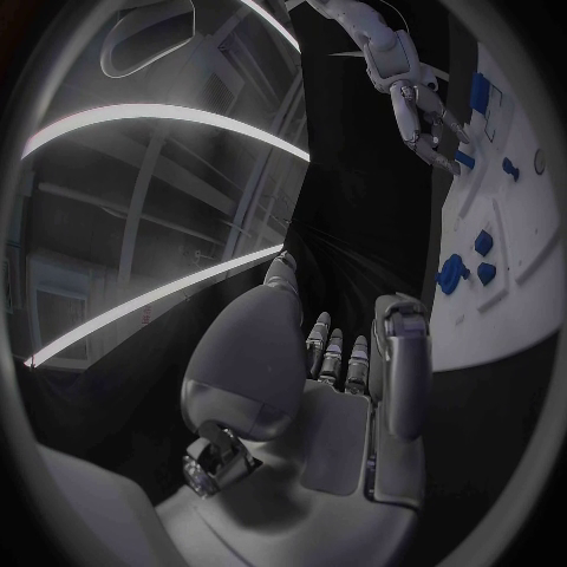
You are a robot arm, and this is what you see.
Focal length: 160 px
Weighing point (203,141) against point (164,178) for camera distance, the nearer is point (164,178).
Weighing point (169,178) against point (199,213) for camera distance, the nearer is point (169,178).
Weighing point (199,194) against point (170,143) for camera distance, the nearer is point (170,143).
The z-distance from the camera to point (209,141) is 1.8 m.
